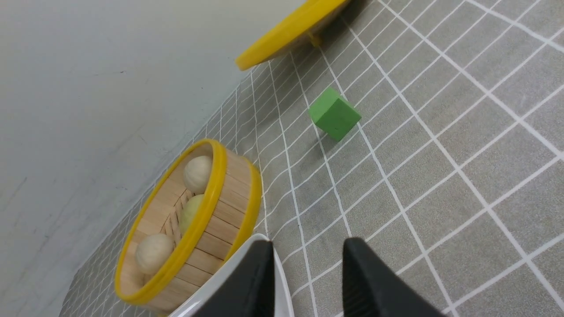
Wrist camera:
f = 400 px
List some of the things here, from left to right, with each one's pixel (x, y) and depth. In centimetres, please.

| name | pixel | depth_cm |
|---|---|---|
| yellow round object | [151, 253] | 48.9 |
| yellow round object | [191, 208] | 44.2 |
| yellow round object | [197, 171] | 51.4 |
| bamboo steamer basket | [226, 216] | 42.9 |
| yellow round object | [304, 24] | 45.2 |
| green cube | [330, 112] | 38.3 |

